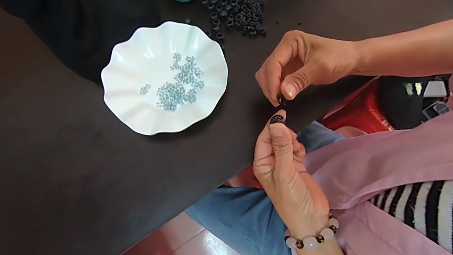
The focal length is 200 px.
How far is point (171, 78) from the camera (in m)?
0.305
